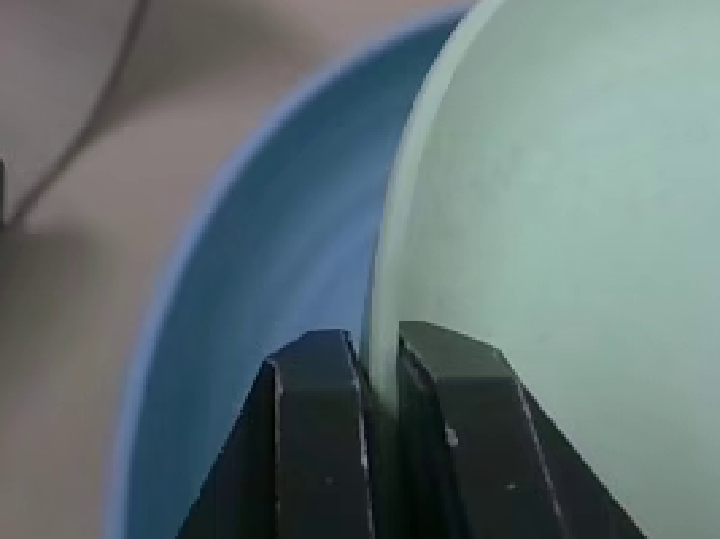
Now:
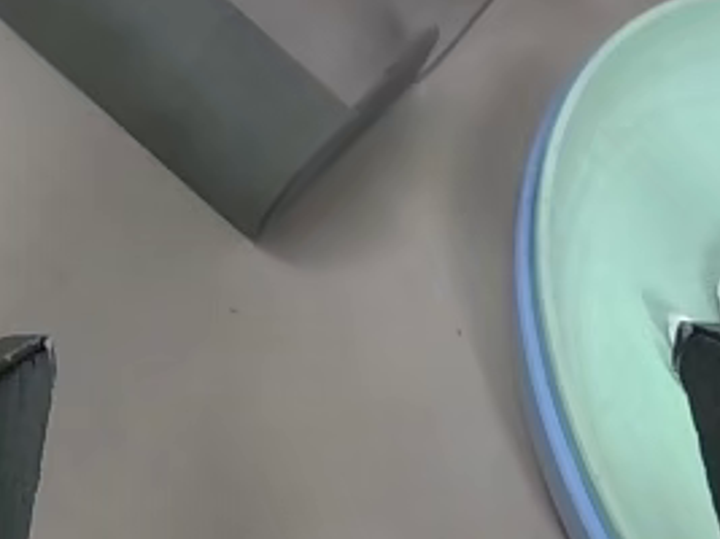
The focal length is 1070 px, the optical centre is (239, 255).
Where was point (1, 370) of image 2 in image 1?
on the gripper
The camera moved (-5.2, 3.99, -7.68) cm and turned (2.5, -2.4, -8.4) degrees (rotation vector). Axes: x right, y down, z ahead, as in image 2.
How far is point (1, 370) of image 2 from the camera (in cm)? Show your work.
Match in image 1: it moves with the camera, so can't triangulate
Depth ≈ 8.8 cm
